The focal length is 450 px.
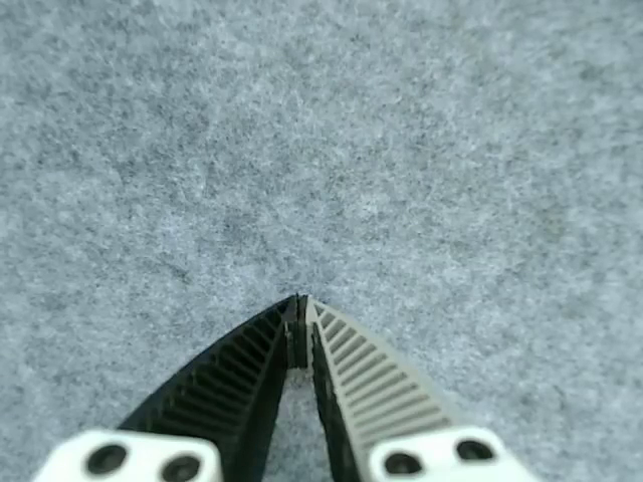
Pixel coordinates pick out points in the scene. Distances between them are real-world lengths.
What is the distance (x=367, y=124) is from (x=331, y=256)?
0.111 feet

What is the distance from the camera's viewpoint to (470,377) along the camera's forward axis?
11.9 centimetres

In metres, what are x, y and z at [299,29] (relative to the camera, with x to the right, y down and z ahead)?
(-0.005, -0.049, 0.105)

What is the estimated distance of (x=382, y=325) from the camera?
0.390 feet

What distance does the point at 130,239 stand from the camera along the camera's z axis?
12.0 cm

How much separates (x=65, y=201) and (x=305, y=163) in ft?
0.209

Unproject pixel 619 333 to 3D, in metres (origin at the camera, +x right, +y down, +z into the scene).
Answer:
(0.074, 0.023, 0.113)

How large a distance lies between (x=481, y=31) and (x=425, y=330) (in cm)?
7.3

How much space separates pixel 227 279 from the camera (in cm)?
12.0

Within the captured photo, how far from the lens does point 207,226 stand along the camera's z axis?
0.117 metres

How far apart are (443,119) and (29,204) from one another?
4.25 inches

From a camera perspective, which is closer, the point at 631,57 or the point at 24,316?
the point at 631,57

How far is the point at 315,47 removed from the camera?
0.347ft

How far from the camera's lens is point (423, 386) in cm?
8.6

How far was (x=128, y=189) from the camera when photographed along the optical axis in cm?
11.7

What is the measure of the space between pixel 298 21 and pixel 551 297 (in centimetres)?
9.0

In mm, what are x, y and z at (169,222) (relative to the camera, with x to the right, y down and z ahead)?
(-40, -5, 118)

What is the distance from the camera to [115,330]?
12.6 centimetres

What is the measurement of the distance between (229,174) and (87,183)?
3.7 centimetres

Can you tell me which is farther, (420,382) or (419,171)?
(419,171)

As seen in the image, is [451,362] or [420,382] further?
[451,362]
